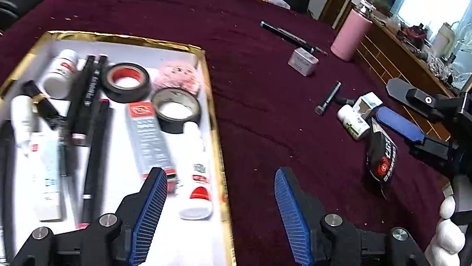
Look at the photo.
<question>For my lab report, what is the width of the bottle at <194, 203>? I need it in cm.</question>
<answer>About 2.3 cm.</answer>
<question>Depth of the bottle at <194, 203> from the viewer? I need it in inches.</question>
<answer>About 6.8 in.</answer>
